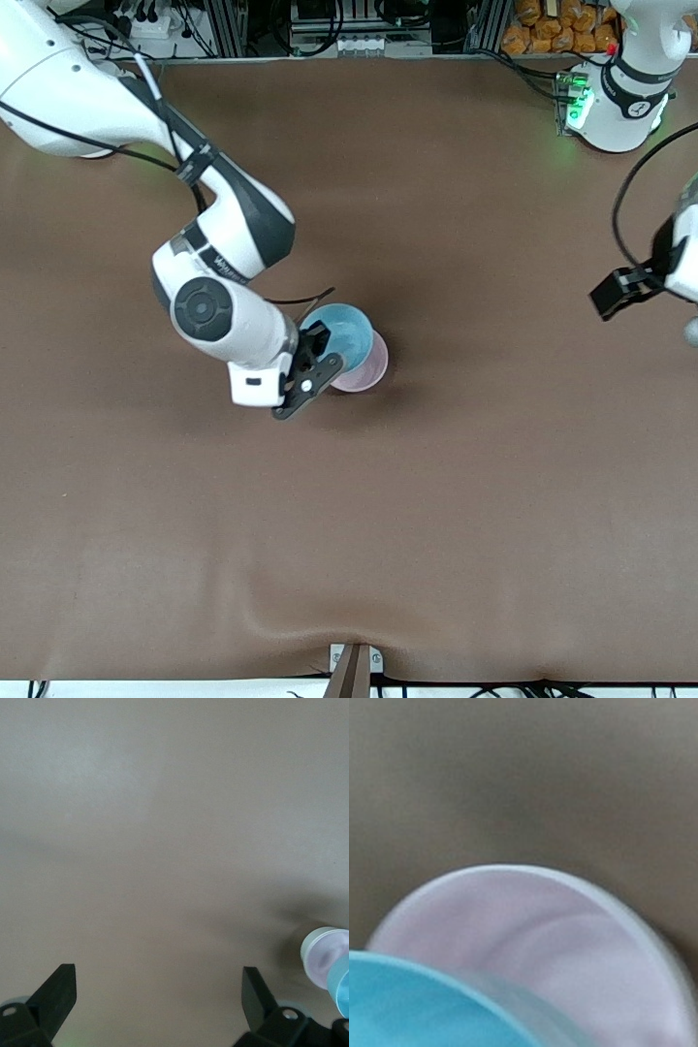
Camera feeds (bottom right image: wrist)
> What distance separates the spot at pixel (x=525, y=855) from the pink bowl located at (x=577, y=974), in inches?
1.9 in
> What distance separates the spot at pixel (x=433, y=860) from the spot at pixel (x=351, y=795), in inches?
1.9 in
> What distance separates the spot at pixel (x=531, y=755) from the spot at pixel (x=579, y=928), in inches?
2.6 in
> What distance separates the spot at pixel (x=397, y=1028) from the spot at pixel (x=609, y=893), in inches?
3.8 in
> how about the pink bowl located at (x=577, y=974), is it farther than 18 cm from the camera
yes
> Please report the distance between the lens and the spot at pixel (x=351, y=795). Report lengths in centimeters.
30.5 cm
